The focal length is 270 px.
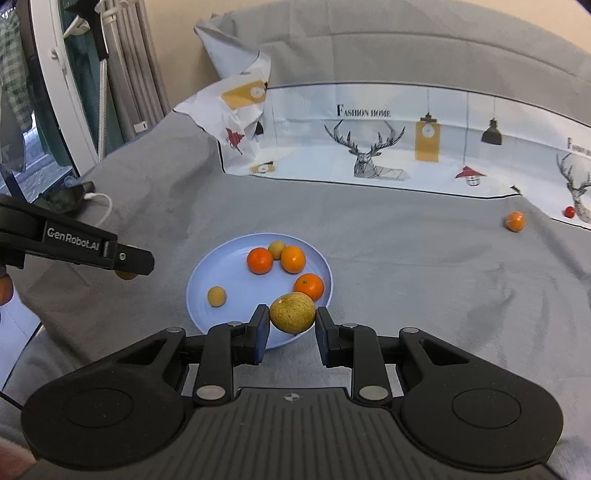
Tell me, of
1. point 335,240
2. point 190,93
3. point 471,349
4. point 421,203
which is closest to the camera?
point 471,349

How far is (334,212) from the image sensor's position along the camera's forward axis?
0.486 metres

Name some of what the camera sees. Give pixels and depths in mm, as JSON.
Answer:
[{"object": "grey cover", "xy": [406, 251], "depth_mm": 400}]

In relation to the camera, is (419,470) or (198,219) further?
(198,219)

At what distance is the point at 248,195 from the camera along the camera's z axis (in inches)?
21.60

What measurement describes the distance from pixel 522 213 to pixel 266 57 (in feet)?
2.122

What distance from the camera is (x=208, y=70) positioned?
2.587ft

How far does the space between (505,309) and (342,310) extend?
0.770 feet

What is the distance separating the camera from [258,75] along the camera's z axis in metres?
0.550

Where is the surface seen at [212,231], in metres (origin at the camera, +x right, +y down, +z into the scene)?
(-0.145, -0.030, 0.478)

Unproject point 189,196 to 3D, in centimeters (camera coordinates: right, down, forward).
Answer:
(-19.2, -9.4, 47.8)

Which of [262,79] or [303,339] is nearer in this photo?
[303,339]

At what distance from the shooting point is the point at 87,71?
595mm

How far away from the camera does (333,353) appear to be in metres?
0.094

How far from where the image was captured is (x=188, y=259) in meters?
0.431

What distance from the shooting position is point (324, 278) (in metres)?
0.362

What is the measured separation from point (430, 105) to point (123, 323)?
714 millimetres

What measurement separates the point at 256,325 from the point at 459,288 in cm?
33.7
